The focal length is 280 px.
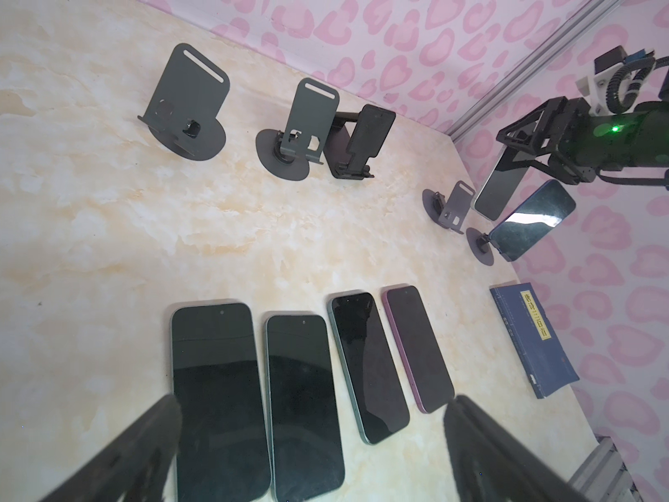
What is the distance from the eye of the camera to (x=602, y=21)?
618 mm

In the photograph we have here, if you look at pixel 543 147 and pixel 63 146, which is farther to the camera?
pixel 543 147

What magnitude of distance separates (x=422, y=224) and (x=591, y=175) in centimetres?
23.0

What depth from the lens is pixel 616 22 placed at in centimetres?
60.3

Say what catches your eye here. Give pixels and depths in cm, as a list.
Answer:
- phone (501, 182): 47.8 cm
- blue book (534, 339): 56.5 cm

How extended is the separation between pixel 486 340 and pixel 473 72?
1.858 ft

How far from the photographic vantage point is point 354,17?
50.2cm

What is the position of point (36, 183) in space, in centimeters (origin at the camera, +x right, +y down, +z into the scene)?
(-24.9, -5.3, 21.5)

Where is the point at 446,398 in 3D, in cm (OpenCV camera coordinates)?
(14.2, 17.9, 37.6)

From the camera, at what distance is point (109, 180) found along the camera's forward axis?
249mm

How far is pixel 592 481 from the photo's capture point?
0.499 m

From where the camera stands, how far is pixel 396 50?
0.578 metres

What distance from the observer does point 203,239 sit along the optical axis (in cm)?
28.0

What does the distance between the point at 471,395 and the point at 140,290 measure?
0.435 metres

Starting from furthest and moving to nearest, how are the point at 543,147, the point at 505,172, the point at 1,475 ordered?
1. the point at 505,172
2. the point at 543,147
3. the point at 1,475

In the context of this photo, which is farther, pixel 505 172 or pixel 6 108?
pixel 505 172

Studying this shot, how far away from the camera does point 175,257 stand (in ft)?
0.842

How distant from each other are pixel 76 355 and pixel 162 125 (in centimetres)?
21.0
